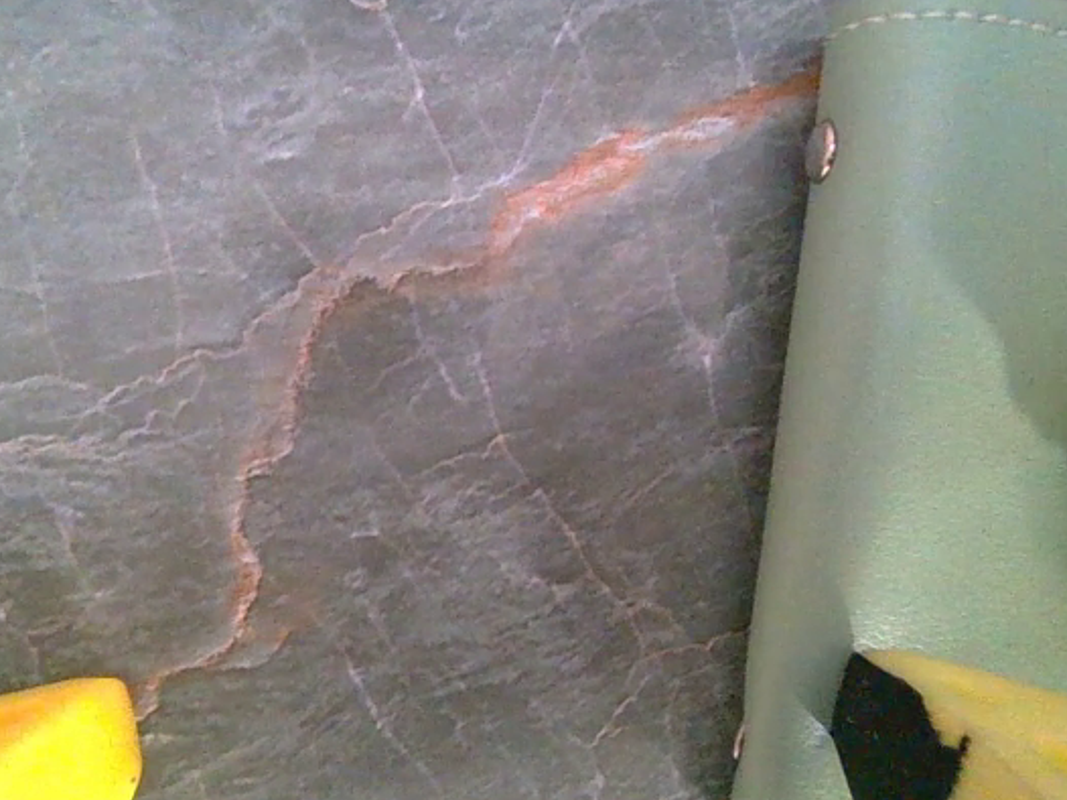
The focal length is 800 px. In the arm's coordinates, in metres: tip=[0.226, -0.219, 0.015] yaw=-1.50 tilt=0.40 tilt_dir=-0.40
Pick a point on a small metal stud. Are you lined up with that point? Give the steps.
Small metal stud: at (822, 151)
Spot straight below the gripper: (473, 669)
Gap right in the picture ≈ 0.041 m
Gap up in the picture ≈ 0.062 m
Picture right, in the arm's axes = (cos(yaw), sin(yaw)) = (cos(-1.50), sin(-1.50)) = (0.071, -0.997)
Picture up, in the arm's axes = (-sin(yaw), cos(yaw)) = (0.997, 0.071)
Move = gap right × picture right + gap up × picture up = 0.041 × (0.071, -0.997) + 0.062 × (0.997, 0.071) = (0.065, -0.036) m
New position = tip + move = (0.226, -0.219) + (0.065, -0.036) = (0.291, -0.255) m
Length of the move = √(0.065² + (-0.036)²) = 0.074 m
Lined up (within 0.02 m)? 0.074 ≥ 0.02, so no
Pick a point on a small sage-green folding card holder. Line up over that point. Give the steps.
Small sage-green folding card holder: at (940, 419)
Spot straight below the gripper: (473, 669)
Gap right in the picture ≈ 0.053 m
Gap up in the picture ≈ 0.031 m
Picture right, in the arm's axes = (cos(yaw), sin(yaw)) = (cos(-1.50), sin(-1.50)) = (0.071, -0.997)
Picture up, in the arm's axes = (-sin(yaw), cos(yaw)) = (0.997, 0.071)
Move = gap right × picture right + gap up × picture up = 0.053 × (0.071, -0.997) + 0.031 × (0.997, 0.071) = (0.035, -0.051) m
New position = tip + move = (0.226, -0.219) + (0.035, -0.051) = (0.261, -0.270) m
Length of the move = √(0.035² + (-0.051)²) = 0.062 m
Lined up before moving (within 0.02 m)? 0.062 ≥ 0.02, so no
